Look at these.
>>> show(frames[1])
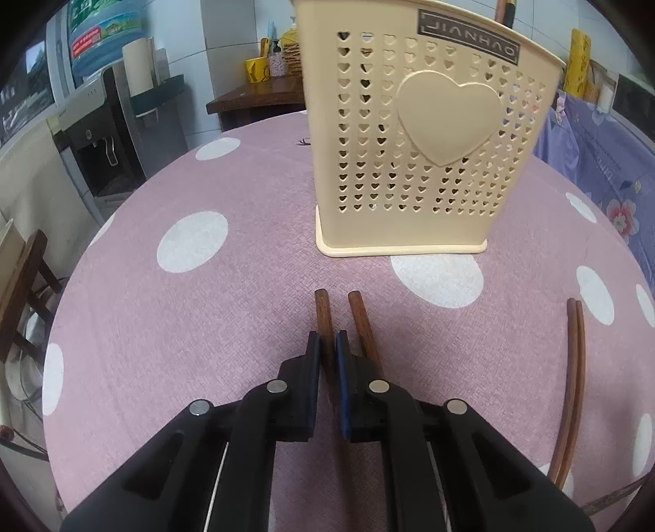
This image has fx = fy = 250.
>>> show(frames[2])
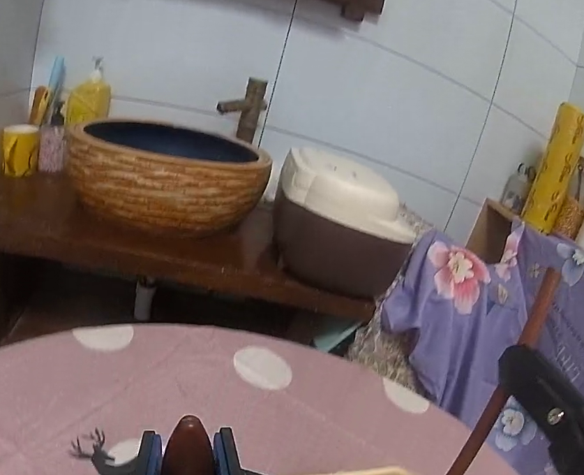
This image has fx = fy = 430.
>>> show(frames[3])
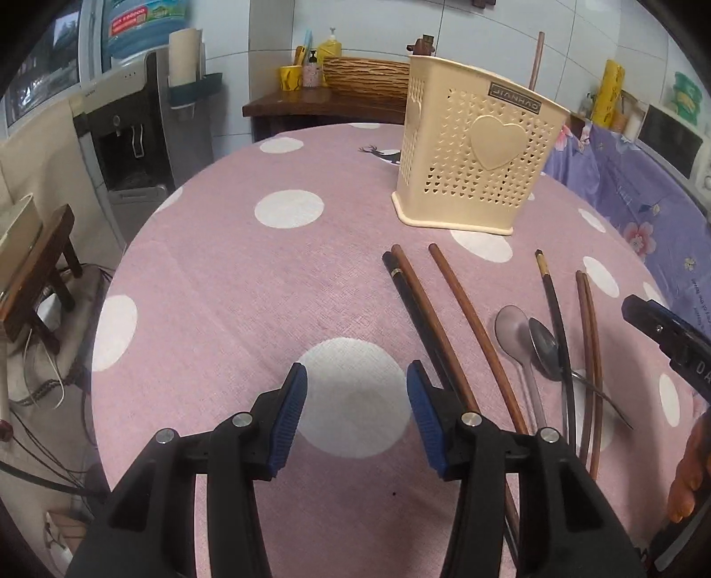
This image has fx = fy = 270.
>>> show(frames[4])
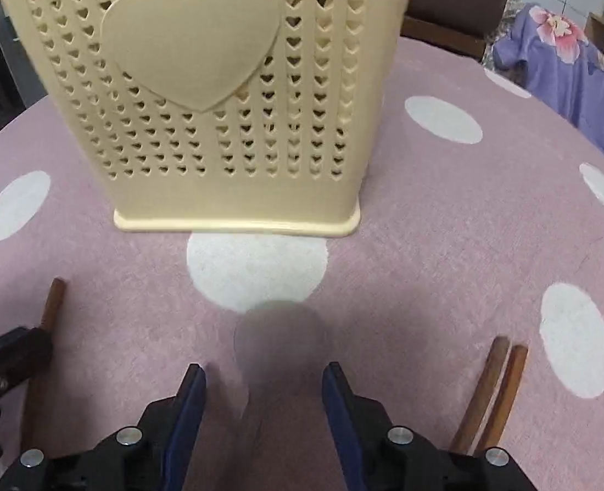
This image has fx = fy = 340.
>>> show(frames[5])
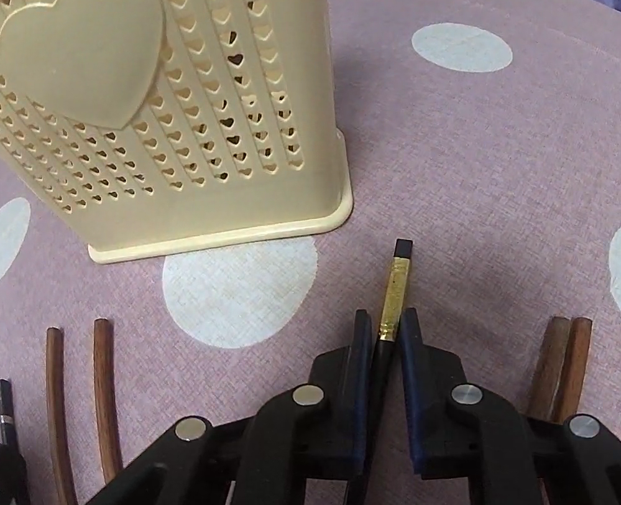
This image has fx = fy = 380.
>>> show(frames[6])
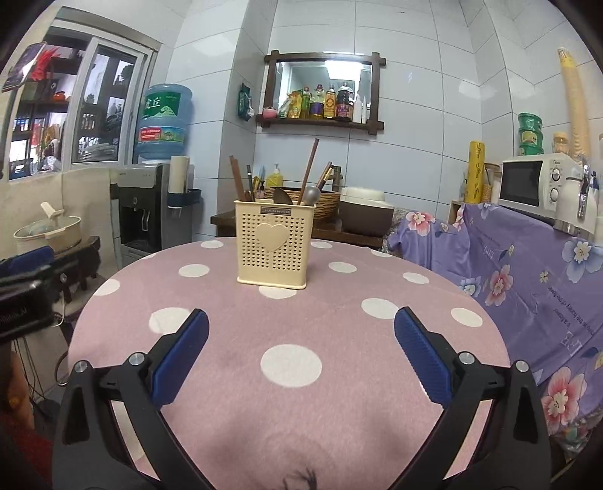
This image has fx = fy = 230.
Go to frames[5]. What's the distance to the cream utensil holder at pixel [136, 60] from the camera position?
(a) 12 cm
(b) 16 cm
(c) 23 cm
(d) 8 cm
d
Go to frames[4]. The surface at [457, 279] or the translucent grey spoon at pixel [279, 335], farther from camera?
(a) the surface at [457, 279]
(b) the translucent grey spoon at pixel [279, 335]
a
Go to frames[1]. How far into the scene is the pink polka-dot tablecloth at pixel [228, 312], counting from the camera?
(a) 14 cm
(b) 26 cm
a
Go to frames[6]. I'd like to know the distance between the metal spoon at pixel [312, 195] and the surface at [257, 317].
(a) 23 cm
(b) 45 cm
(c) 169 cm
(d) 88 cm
a
